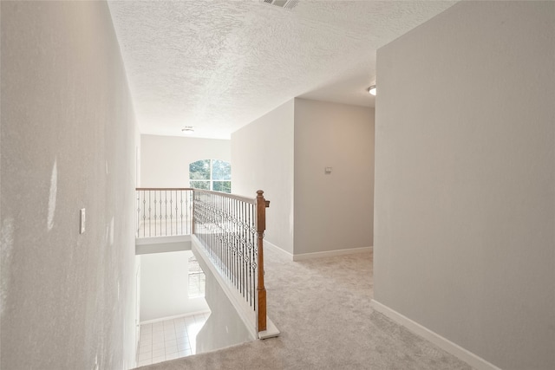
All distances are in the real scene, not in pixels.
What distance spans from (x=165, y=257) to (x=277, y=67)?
24.3 feet

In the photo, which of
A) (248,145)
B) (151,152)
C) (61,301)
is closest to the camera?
(61,301)

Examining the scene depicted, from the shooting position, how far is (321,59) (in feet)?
10.2

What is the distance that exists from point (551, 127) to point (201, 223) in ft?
16.2

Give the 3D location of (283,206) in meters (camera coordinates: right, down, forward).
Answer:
(0.09, 0.36, 4.86)

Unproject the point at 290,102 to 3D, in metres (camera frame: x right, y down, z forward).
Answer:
(0.21, -1.30, 4.61)

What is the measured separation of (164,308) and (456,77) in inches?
369

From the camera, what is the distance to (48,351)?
1021mm

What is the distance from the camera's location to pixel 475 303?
2.00 m

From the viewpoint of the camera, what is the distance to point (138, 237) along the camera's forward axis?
5918 mm

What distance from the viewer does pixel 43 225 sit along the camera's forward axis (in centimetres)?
98

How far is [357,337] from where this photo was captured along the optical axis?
7.64 feet

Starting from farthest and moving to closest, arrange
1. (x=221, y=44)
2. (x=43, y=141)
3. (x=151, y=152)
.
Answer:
(x=151, y=152) → (x=221, y=44) → (x=43, y=141)

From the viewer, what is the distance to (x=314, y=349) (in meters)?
2.16

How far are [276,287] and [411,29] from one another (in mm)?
2904

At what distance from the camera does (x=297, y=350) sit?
2148 mm

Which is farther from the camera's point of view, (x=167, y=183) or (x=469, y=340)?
(x=167, y=183)

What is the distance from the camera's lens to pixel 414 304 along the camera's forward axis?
246cm

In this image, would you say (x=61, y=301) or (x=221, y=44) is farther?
(x=221, y=44)

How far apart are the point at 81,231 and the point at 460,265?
2411 millimetres

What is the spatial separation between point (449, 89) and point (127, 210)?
13.4 feet

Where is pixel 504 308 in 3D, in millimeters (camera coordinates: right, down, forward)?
(1426, 780, 1841)

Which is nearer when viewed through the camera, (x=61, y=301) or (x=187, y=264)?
(x=61, y=301)
